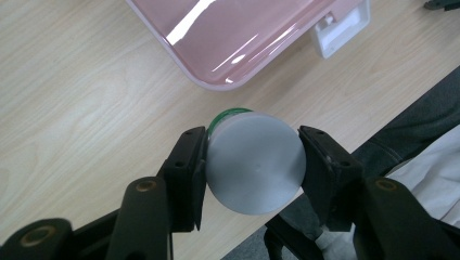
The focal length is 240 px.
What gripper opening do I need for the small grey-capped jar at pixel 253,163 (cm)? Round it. roughly 4 centimetres
